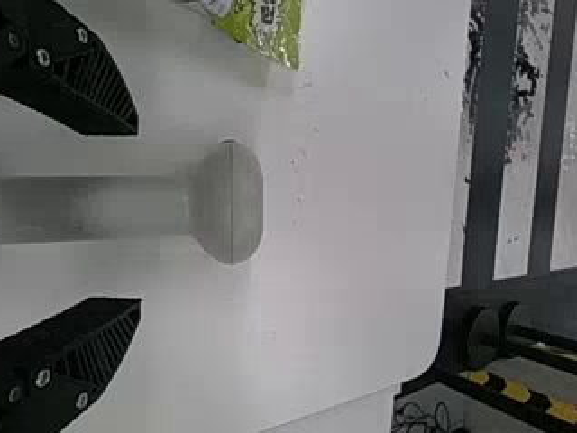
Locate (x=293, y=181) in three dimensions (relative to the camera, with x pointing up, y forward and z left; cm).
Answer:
(2.7, 30.0, -0.3)

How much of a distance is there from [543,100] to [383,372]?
248.8 centimetres

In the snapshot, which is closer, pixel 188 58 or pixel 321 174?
pixel 188 58

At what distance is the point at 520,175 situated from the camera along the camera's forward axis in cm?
219.7

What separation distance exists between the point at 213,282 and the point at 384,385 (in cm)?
22.8

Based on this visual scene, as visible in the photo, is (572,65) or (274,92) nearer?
(274,92)

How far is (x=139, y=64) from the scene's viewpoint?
0.22 metres

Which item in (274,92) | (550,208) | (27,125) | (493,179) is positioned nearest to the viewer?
(27,125)

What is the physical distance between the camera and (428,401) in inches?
72.18

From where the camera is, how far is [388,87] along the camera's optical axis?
1.165 ft

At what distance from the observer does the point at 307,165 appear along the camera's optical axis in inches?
12.08

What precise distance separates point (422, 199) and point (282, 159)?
179mm

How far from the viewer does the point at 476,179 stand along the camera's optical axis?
1922 millimetres

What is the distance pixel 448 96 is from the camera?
411 millimetres

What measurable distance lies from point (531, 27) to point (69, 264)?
2.60 metres

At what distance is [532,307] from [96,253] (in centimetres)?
281.3

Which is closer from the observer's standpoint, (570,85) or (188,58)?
(188,58)

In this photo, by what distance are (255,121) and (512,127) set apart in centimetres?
222.8

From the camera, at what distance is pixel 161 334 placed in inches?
9.80

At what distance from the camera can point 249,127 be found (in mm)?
273

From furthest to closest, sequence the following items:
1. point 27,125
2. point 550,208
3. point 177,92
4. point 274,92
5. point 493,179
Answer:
1. point 550,208
2. point 493,179
3. point 274,92
4. point 177,92
5. point 27,125

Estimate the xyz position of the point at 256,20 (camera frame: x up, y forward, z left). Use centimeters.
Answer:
(11.9, 23.7, 1.9)

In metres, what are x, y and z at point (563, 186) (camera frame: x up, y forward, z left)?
(0.194, 2.583, -1.780)
